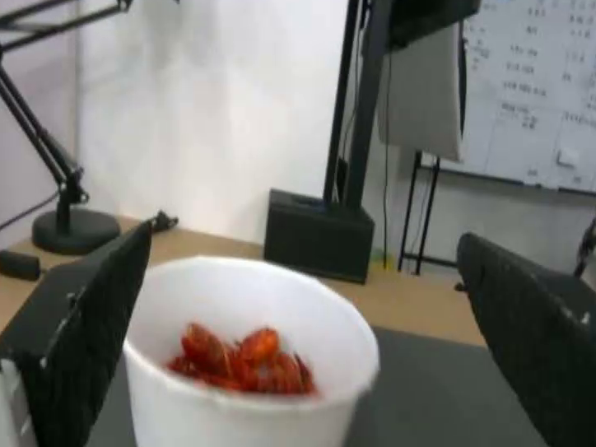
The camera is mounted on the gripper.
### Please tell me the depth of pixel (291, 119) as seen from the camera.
approximately 32.7 in

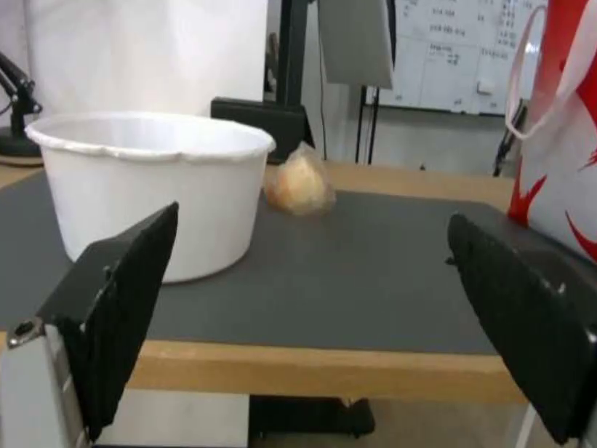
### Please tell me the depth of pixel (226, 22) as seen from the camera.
approximately 31.9 in

